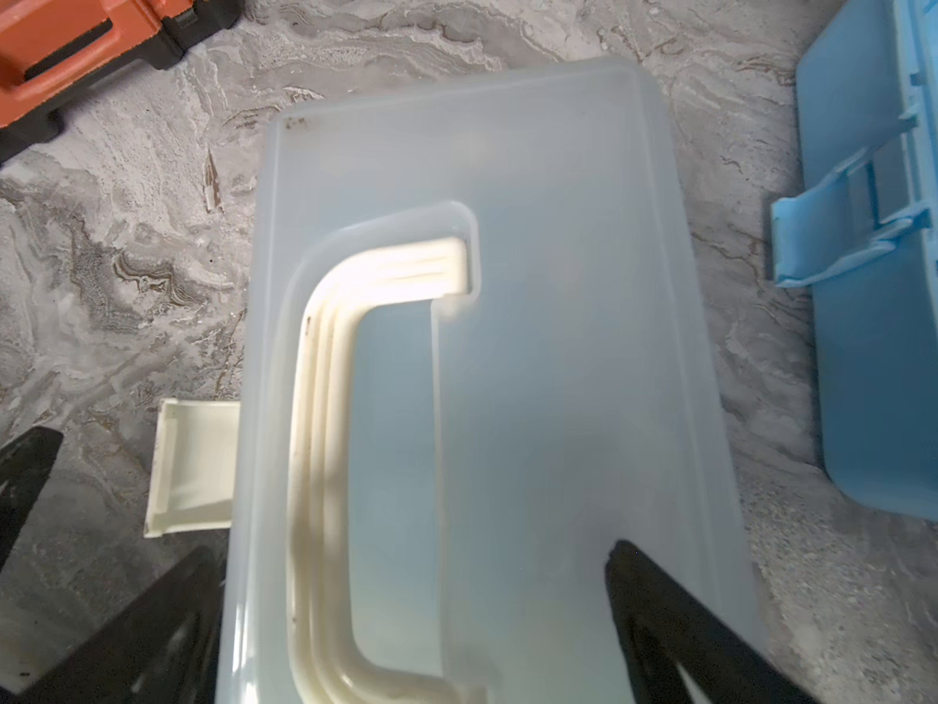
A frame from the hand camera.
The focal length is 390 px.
For the fingers to point right at the white handle, the wrist-cam view says move up.
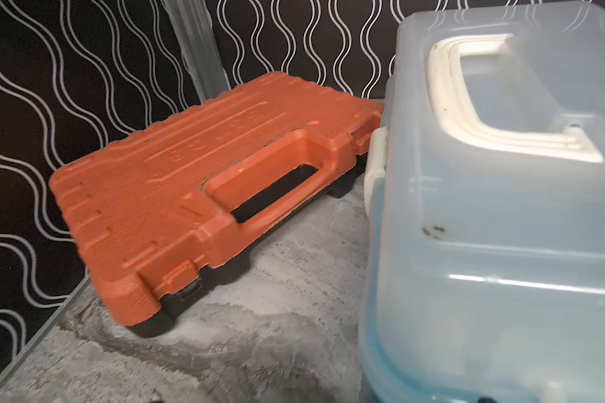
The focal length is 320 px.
For the fingers to point right at the white handle at pixel 569,143, the wrist-cam view says move up.
